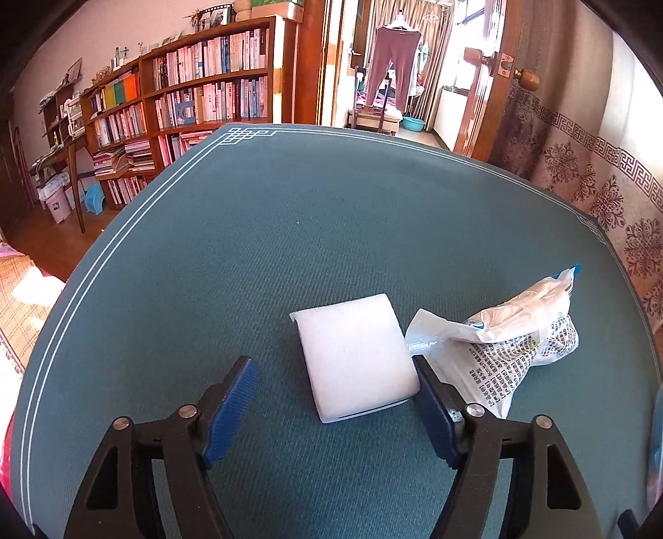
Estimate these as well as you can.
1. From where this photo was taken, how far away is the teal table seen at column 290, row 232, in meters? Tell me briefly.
Looks like 0.184 meters.
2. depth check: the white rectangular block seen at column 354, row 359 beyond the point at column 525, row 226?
no
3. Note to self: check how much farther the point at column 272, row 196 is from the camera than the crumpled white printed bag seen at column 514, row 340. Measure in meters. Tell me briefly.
Depth difference is 0.109 meters.
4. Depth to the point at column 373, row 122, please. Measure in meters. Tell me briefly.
2.568 meters from the camera.
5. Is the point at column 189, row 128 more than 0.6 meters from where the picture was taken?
yes
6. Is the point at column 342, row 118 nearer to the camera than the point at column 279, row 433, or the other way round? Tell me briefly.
It looks like the point at column 279, row 433 is nearer.
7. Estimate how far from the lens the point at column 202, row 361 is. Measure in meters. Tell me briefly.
Somewhere near 0.122 meters.
